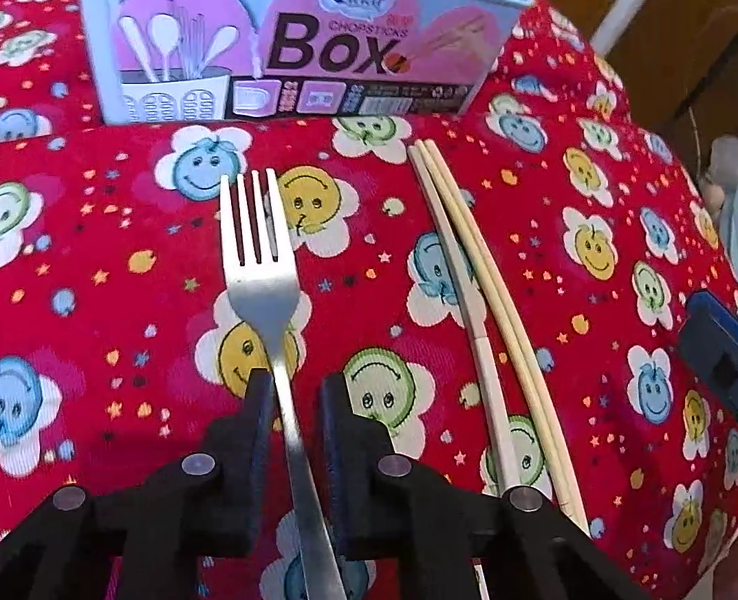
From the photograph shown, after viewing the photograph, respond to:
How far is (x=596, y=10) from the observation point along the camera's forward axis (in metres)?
1.05

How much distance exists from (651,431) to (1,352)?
261 mm

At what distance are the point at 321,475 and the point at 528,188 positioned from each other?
15.5 cm

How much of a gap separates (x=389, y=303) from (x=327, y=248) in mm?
29

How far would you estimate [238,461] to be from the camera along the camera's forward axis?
81 mm

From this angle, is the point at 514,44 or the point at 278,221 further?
the point at 514,44

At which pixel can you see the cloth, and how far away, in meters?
(50, 325), 0.109 meters

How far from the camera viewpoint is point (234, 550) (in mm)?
64

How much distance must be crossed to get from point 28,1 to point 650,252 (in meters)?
0.42

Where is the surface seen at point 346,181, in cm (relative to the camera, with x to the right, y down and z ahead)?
(-0.8, -4.6, 16.1)

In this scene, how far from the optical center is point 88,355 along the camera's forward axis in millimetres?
111

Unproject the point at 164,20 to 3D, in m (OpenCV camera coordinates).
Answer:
(-0.066, -0.094, 0.108)

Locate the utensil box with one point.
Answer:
(284, 2)

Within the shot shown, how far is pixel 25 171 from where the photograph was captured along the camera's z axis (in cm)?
12.3

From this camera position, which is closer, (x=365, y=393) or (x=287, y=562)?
(x=287, y=562)

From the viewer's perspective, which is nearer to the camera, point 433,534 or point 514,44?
point 433,534

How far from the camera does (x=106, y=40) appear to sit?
109 mm

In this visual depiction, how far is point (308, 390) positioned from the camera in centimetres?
12.8

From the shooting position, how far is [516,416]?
0.469ft

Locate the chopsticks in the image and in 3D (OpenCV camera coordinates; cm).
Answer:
(491, 273), at (4.8, -1.0, 16.0)
